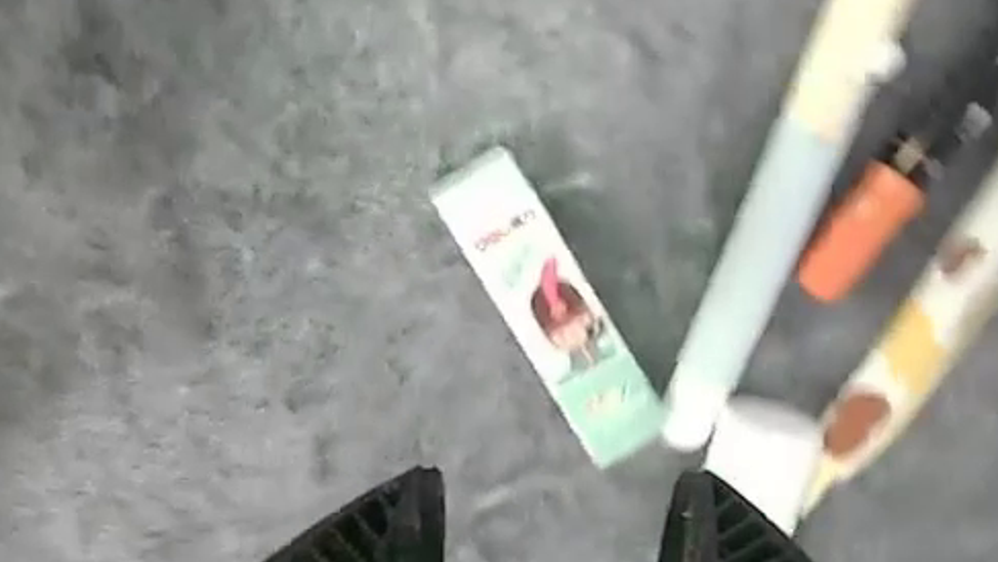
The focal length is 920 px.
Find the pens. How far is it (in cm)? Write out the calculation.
Location: (837, 85)
Opposite edges: (770, 130), (843, 159)
Apparent size = sqrt((843 - 770)**2 + (159 - 130)**2) = 79 px
True size ~ 1.5 cm
Distance from the camera = focal length * true size / apparent size = 920 * 1.5 / 79 = 17.5 cm
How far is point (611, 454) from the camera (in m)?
0.190
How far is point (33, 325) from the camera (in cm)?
18.2
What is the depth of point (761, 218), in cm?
17.8
